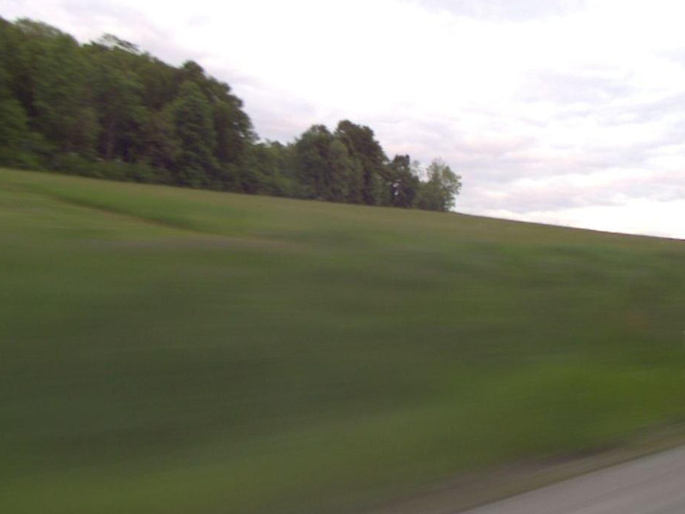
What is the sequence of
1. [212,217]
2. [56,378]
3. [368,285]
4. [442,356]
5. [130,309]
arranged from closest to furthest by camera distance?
[56,378] → [130,309] → [442,356] → [368,285] → [212,217]

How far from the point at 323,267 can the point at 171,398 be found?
469cm

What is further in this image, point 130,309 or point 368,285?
point 368,285

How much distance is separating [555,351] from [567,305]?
2.30m

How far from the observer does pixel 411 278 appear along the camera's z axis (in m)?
11.4

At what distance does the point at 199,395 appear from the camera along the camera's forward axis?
6695mm

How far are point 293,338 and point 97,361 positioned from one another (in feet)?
6.88

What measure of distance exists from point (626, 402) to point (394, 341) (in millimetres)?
2731

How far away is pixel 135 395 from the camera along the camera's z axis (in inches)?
250

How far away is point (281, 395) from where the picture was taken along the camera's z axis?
276 inches

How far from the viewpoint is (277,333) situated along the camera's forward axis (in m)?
7.99

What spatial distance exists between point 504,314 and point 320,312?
10.00 feet

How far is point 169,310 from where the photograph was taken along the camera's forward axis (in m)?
7.78

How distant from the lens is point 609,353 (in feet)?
35.9

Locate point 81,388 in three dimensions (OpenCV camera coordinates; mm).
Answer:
(-2166, 1050, 6074)

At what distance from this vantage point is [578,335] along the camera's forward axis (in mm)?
10942

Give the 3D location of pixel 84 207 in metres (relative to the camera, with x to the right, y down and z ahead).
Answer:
(-8.87, -1.64, 25.33)

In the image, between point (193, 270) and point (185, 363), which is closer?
point (185, 363)

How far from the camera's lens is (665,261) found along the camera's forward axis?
64.4 ft

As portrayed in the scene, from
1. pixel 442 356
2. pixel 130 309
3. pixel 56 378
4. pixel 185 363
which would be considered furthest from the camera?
pixel 442 356

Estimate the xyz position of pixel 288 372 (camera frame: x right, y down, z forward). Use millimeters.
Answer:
(-553, 1130, 7530)

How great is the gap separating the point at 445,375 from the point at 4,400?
4505mm
